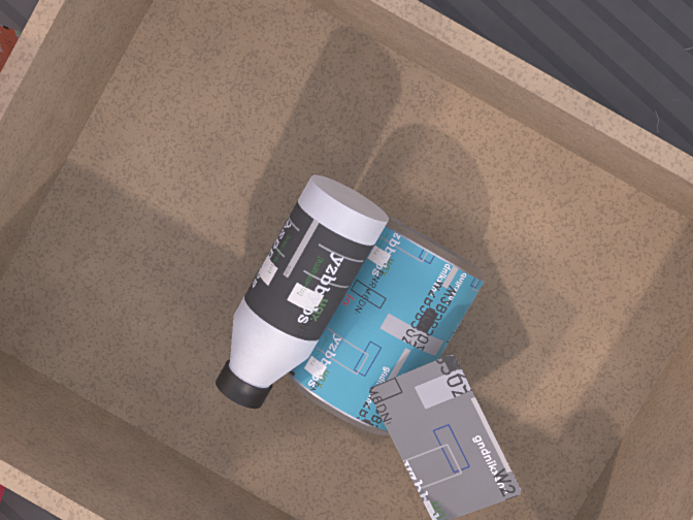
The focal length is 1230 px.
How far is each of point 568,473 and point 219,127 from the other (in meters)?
0.300

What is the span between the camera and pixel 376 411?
27.11 inches

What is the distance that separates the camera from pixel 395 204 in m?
0.749

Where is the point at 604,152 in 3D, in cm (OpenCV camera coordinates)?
(13.5, -5.6, 65.0)

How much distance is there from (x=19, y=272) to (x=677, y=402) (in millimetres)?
398

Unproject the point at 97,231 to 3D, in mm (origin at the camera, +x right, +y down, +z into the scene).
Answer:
(-153, -17, 754)

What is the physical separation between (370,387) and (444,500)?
0.247 feet

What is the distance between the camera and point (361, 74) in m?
0.744

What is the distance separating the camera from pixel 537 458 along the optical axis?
0.759 meters

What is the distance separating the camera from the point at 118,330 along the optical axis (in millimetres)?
758

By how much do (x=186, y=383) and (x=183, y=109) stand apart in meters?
0.168

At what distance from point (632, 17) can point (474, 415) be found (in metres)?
0.260

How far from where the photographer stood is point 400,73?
0.743m

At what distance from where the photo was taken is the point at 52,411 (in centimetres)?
70.5

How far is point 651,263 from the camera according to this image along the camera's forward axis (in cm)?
74.9

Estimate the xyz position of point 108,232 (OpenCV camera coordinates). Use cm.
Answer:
(-14.6, -1.7, 75.4)

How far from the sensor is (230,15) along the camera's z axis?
29.23 inches
